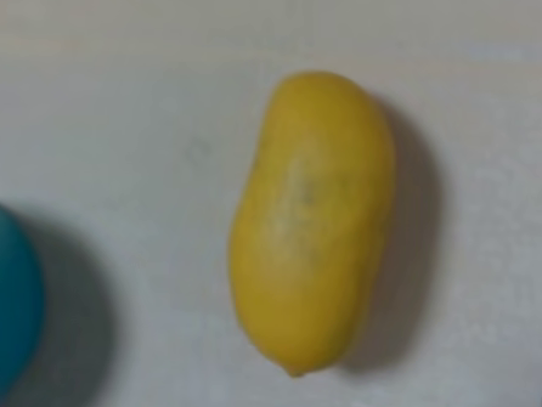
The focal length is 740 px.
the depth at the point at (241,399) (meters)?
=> 0.337 meters
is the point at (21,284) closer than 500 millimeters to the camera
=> Yes
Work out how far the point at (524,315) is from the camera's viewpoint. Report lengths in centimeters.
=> 32.0 centimeters
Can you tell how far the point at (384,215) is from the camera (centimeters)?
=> 28.6 centimeters
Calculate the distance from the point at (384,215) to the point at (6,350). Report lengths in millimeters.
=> 169 millimeters
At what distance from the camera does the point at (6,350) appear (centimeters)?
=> 31.5 centimeters
